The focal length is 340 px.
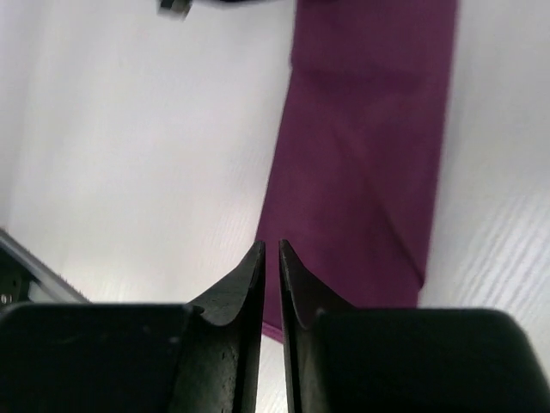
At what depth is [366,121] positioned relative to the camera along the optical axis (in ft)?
0.622

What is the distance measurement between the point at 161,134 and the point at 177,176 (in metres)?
0.036

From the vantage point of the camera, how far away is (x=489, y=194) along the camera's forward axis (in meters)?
0.179

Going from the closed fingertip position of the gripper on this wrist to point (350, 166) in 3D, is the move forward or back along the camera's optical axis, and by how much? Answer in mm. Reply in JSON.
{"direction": "forward", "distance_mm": 44}

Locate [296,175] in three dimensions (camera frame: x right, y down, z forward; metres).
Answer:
(0.013, -0.019, 0.209)

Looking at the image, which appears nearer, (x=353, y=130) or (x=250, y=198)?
(x=353, y=130)

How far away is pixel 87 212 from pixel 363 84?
0.268 m

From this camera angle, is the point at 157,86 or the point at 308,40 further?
the point at 157,86

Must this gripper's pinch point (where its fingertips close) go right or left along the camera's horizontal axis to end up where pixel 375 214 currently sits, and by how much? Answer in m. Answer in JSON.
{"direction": "right", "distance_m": 0.059}

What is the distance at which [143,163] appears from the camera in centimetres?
27.8

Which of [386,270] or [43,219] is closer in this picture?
[386,270]

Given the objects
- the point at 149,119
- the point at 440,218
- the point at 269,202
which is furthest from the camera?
the point at 149,119

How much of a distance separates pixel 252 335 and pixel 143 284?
23.3 cm

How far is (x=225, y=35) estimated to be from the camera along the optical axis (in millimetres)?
235

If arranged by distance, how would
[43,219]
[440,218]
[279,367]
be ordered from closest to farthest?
[440,218]
[279,367]
[43,219]

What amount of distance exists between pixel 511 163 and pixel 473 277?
0.211ft

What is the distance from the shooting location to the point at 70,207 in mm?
322

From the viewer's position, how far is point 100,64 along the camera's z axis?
0.287 m

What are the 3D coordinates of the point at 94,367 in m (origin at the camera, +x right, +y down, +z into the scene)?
(-0.016, 0.014, 0.030)

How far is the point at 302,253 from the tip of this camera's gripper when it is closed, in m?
0.066

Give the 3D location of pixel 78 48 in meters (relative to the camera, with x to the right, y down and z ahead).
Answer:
(-0.176, -0.140, 0.296)

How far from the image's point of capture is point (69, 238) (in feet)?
1.075

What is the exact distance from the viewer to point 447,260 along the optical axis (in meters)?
0.191

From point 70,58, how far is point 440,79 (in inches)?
12.09

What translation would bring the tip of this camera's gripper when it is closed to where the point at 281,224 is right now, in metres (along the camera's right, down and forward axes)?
(0.006, -0.006, 0.067)

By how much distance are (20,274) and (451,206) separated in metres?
0.414

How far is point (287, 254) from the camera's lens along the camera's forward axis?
122 millimetres
